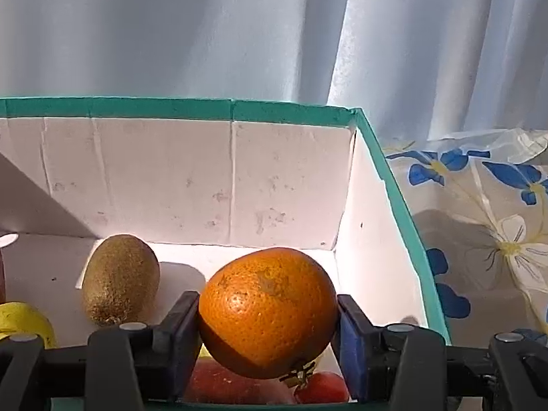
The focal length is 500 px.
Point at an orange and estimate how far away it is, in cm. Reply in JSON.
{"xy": [267, 312], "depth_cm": 11.8}
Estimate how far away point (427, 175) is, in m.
0.438
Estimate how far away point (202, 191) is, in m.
0.325
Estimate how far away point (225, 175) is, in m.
0.319
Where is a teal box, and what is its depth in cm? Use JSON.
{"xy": [152, 110], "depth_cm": 29.7}
